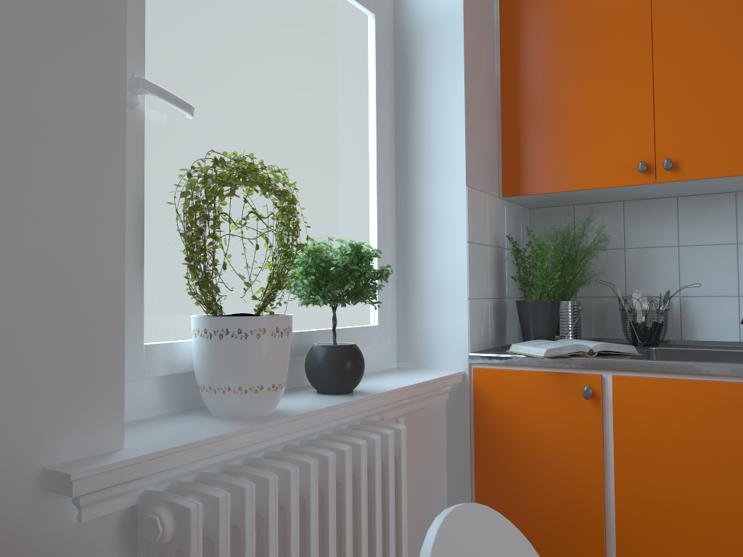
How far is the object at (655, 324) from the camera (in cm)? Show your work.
Edges: (656, 301), (655, 345)
Real size ≈ 16.1 cm
Size in pixels = √((656 − 655)² + (345 − 301)²) = 44 px
Focal length ≈ 640 px
Distance from the camera = focal length × real size / size in pixels = 640 × 16.1 / 44 = 234.2 cm
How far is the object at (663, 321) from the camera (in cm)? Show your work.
Edges: (668, 302), (657, 345)
Real size ≈ 16.2 cm
Size in pixels = √((668 − 657)² + (345 − 302)²) = 44 px
Distance from the camera = focal length × real size / size in pixels = 640 × 16.2 / 44 = 235.6 cm
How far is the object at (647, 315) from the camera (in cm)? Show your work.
Edges: (643, 291), (643, 345)
Real size ≈ 20.0 cm
Size in pixels = 345 − 291 = 54 px
Distance from the camera = focal length × real size / size in pixels = 640 × 20.0 / 54 = 237.0 cm
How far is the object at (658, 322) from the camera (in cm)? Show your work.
Edges: (658, 298), (654, 346)
Real size ≈ 17.1 cm
Size in pixels = √((658 − 654)² + (346 − 298)²) = 48 px
Distance from the camera = focal length × real size / size in pixels = 640 × 17.1 / 48 = 228.0 cm
